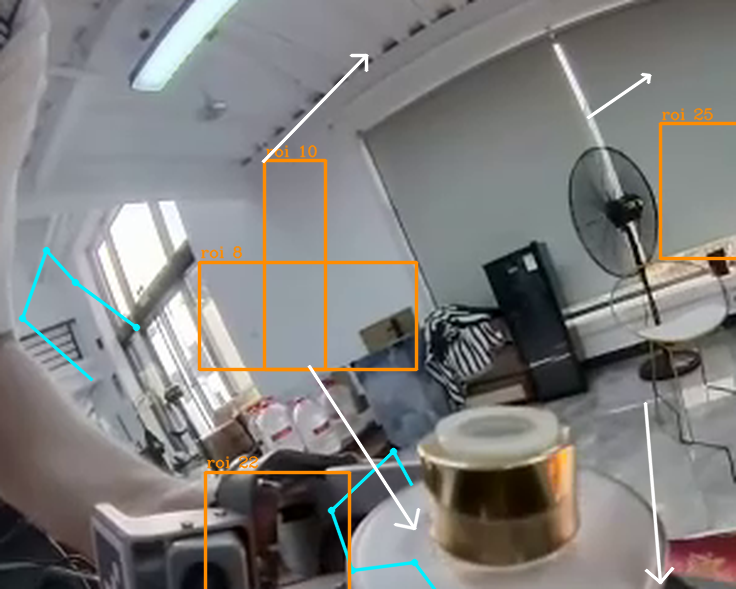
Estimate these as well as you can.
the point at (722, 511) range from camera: 0.64 metres.
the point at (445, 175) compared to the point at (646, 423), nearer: The point at (646, 423).
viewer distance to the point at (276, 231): 3.98 metres.
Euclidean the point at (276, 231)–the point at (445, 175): 1.77 metres.
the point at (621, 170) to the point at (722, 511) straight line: 2.25 metres.
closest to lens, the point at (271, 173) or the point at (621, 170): The point at (621, 170).
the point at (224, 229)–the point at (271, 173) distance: 0.90 metres.
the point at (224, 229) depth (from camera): 4.38 metres.
